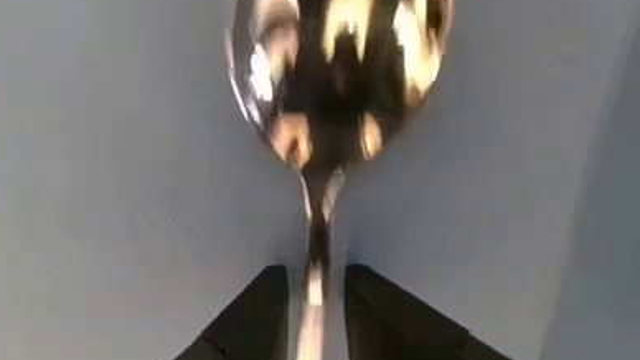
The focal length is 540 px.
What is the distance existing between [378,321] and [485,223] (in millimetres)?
38

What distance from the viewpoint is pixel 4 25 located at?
82 mm

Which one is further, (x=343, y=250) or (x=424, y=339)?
(x=343, y=250)

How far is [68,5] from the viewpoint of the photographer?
0.08 metres

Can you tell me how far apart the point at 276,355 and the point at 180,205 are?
1.37 inches

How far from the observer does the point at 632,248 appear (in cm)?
11.4

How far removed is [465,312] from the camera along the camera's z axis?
114 mm

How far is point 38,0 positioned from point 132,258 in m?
0.05

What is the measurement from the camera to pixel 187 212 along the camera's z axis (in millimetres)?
94

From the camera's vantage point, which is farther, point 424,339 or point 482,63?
point 482,63

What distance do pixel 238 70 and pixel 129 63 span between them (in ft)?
0.06

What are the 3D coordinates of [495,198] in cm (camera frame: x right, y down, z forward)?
(3.3, 0.4, 10.6)

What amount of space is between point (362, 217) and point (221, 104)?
3.3 cm

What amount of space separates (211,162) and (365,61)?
0.100 feet

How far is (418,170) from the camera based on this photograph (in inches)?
3.86

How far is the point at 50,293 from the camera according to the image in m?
0.10

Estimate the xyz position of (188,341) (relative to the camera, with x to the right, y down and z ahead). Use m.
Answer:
(-0.026, 0.032, 0.104)

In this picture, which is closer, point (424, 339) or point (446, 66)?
point (424, 339)

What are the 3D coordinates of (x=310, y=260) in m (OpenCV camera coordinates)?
(-0.002, 0.014, 0.095)

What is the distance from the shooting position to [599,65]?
10.0 centimetres

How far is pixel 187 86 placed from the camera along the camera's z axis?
86mm
